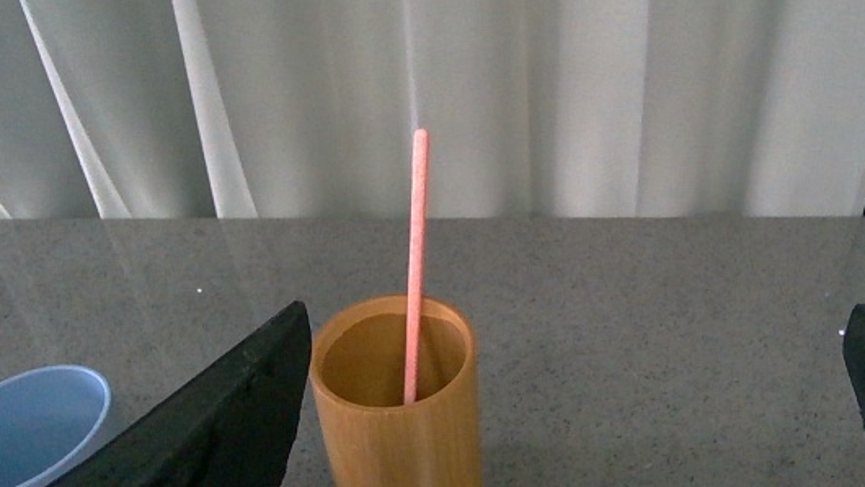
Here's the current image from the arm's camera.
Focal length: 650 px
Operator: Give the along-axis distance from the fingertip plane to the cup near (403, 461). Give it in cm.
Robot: Approx. 11.7cm.
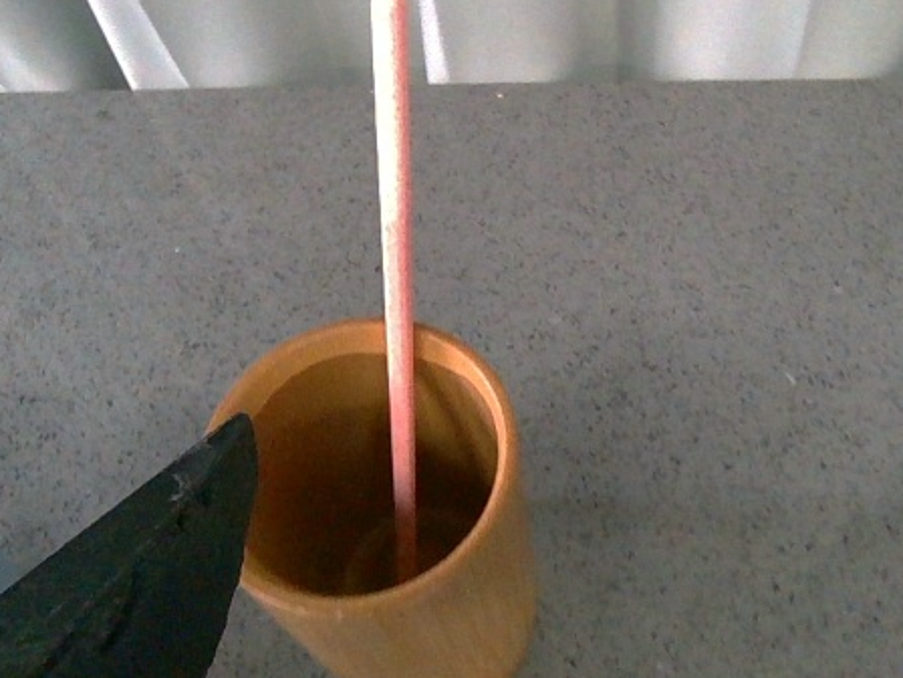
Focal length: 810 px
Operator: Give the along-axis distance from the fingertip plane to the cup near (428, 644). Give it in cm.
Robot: Approx. 5.0cm.
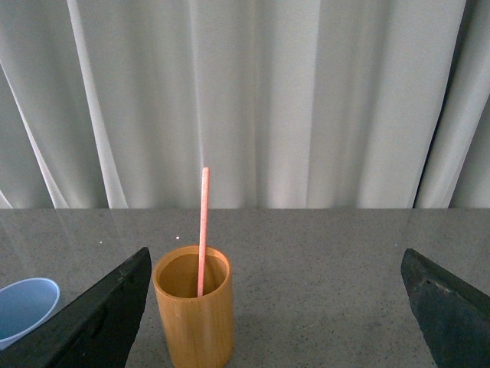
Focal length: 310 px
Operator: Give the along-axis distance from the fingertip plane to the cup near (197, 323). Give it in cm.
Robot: Approx. 11.6cm.
